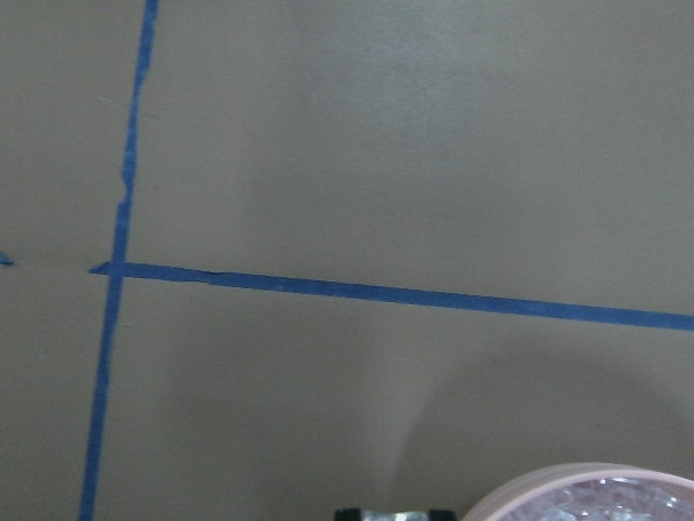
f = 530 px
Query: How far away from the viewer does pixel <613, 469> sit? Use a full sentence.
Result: The estimated depth of pixel <613, 469> from the camera is 9.7 in.
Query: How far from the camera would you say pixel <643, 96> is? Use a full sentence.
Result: Looking through the camera, pixel <643, 96> is about 13.8 in away.
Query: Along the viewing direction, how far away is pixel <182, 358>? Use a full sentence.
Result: Pixel <182, 358> sits 13.9 in from the camera.
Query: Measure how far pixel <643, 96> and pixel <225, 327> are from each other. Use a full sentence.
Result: The segment joining pixel <643, 96> and pixel <225, 327> has a length of 12.6 in.
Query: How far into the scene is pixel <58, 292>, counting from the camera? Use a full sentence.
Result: Relative to the camera, pixel <58, 292> sits at a depth of 14.2 in.
